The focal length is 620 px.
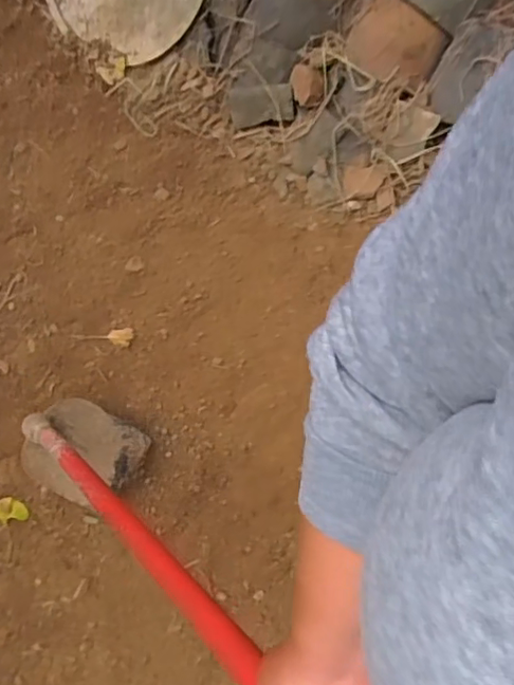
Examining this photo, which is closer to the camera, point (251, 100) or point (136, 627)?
point (136, 627)

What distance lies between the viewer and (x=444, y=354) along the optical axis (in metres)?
0.243

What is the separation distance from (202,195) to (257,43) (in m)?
0.297

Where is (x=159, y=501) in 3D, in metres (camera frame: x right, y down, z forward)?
(-0.180, 0.292, 1.110)

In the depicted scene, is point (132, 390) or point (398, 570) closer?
point (398, 570)

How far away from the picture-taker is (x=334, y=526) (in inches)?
13.58

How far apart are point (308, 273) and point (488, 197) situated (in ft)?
3.315

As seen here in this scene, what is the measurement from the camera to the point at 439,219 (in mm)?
224

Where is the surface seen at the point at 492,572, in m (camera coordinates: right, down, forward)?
(0.065, 0.064, 0.172)

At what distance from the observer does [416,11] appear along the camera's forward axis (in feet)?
3.652

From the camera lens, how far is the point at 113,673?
1.046 metres

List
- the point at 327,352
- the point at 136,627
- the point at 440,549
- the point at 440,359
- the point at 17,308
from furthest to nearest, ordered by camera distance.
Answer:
the point at 17,308 → the point at 136,627 → the point at 327,352 → the point at 440,359 → the point at 440,549

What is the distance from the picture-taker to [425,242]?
0.759 ft

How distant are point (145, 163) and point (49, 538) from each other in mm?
746

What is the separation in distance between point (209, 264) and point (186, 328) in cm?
13.7

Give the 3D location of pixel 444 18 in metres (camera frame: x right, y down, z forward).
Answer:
(0.323, -0.560, 1.103)

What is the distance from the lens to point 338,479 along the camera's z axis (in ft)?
1.105

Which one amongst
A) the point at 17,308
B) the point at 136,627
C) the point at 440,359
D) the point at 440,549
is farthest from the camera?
the point at 17,308

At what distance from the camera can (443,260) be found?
225 millimetres

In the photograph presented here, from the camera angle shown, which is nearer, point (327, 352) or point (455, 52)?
point (327, 352)

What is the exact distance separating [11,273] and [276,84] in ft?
2.064

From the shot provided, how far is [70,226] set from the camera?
1206mm

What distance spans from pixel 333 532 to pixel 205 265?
0.903 meters
